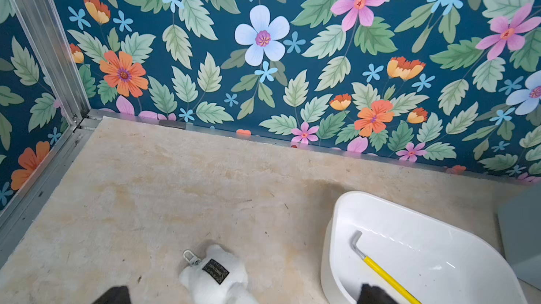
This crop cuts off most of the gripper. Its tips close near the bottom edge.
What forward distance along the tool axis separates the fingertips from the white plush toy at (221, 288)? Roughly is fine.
13cm.

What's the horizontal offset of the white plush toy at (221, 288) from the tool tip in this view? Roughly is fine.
Left by 3cm.

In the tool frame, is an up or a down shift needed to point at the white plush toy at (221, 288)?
Down.

